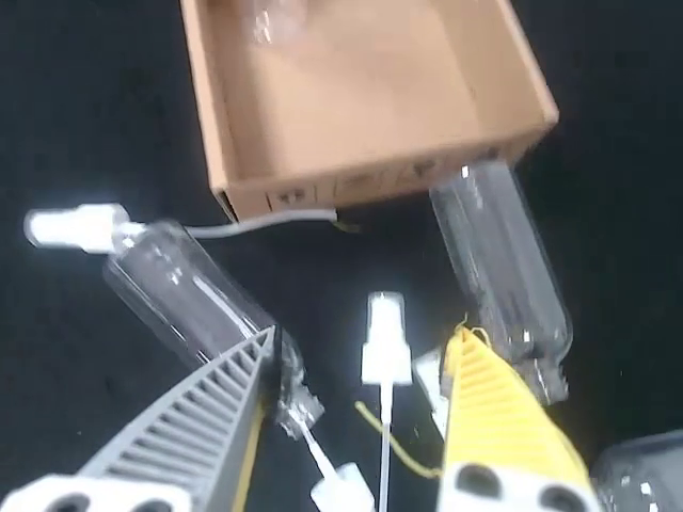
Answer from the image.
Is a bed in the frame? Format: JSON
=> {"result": false}
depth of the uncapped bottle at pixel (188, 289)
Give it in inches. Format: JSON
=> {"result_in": 8.2}
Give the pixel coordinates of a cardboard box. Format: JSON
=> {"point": [363, 96]}
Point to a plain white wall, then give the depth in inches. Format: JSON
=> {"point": null, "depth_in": null}
